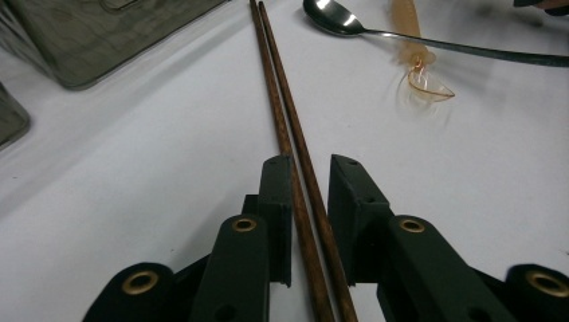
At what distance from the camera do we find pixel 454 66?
0.735 feet

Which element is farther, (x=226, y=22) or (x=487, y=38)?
(x=487, y=38)

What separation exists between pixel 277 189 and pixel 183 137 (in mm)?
96

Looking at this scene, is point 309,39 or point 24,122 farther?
point 309,39

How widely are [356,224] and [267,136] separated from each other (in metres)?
0.10

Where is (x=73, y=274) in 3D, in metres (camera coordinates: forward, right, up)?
(0.114, -0.083, -0.045)

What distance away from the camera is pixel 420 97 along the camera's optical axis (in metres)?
0.20

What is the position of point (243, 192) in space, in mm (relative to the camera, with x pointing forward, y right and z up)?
(143, -20, -15)

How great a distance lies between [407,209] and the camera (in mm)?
150

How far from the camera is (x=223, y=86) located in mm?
179

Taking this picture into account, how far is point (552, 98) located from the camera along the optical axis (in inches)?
8.60

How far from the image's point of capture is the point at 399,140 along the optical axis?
175 mm

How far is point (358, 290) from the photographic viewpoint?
0.12 metres

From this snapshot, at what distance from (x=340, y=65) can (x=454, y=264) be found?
0.17 m

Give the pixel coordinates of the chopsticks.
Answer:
(295, 141)

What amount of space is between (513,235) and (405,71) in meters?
0.12

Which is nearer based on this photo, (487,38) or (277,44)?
(277,44)

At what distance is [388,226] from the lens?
0.226 feet
